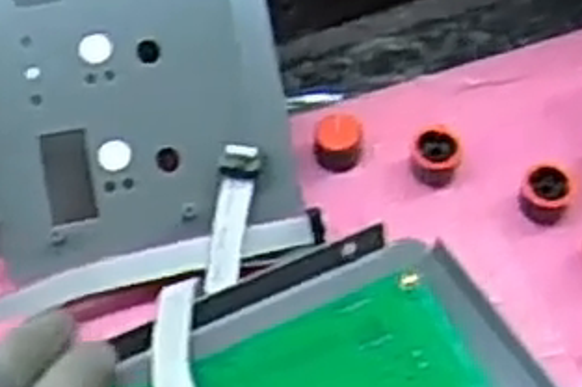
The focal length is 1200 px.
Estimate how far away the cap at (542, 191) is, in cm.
51.7
